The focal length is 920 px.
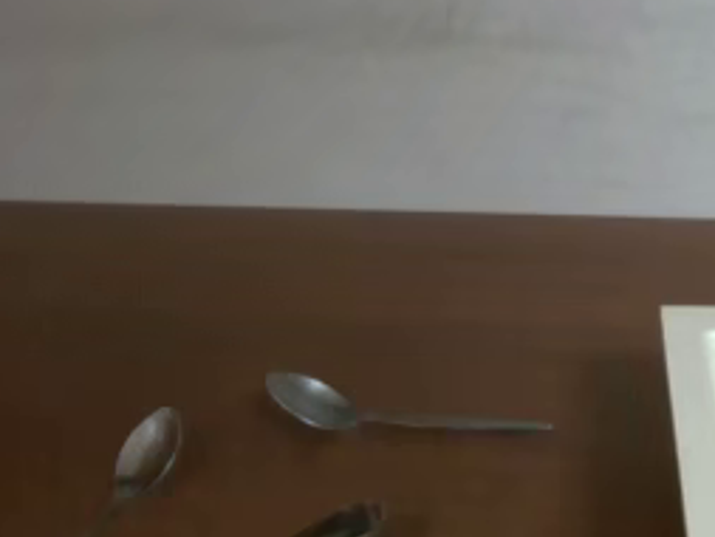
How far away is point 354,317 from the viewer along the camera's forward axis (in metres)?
0.525

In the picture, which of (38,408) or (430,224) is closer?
(38,408)

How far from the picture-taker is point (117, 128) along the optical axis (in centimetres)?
69.9

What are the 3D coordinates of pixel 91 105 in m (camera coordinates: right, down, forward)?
(-0.179, -0.112, 0.697)

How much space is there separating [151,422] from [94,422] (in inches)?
1.53

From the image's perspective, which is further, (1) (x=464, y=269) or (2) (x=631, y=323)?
(1) (x=464, y=269)

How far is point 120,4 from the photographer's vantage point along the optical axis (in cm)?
65.6

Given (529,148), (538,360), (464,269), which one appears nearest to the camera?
(538,360)

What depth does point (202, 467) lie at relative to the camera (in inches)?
16.48

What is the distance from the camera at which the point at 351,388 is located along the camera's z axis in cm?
46.1

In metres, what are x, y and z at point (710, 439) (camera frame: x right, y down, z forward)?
(0.127, 0.061, 0.311)

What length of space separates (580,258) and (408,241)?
116 mm

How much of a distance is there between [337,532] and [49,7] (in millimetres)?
469

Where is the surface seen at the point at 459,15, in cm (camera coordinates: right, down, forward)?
(6.6, -15.8, 58.4)

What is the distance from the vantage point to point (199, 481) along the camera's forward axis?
16.15 inches

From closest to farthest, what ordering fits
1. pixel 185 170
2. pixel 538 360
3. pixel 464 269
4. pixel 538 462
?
1. pixel 538 462
2. pixel 538 360
3. pixel 464 269
4. pixel 185 170

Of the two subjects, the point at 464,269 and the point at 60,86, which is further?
the point at 60,86

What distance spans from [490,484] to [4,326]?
0.324 meters

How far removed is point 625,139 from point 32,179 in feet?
1.436

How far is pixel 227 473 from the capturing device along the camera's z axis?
41.3 centimetres

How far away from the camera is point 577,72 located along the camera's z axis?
0.575 meters

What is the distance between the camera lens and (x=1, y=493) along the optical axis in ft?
1.390

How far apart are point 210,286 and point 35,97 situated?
224 millimetres
